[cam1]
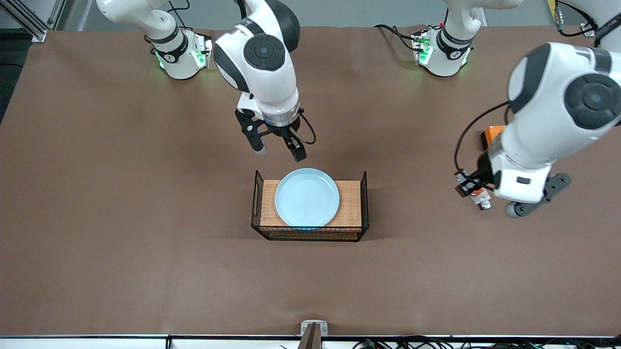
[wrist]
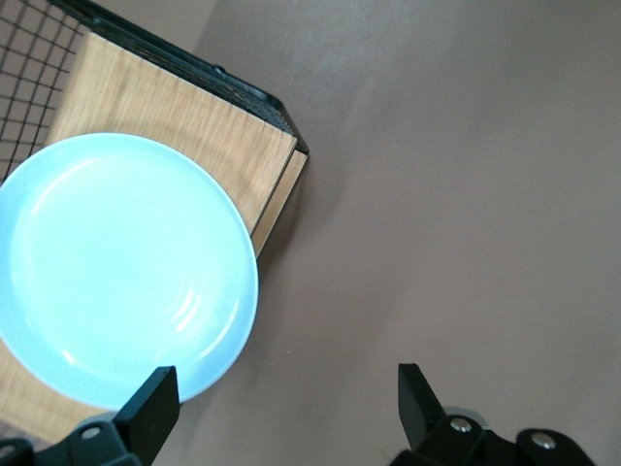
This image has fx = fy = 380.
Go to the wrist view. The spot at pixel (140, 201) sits 23.9 cm from the camera.
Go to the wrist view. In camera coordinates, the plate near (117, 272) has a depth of 24.8 cm.
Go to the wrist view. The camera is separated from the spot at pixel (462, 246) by 40.9 cm.
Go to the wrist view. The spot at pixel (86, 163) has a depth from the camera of 23.0 cm.
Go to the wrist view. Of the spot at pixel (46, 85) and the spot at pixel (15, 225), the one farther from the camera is the spot at pixel (46, 85).
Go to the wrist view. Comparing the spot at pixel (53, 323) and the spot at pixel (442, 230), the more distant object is the spot at pixel (442, 230).
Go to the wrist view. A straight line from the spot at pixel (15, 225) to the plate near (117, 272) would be 6.6 cm long.
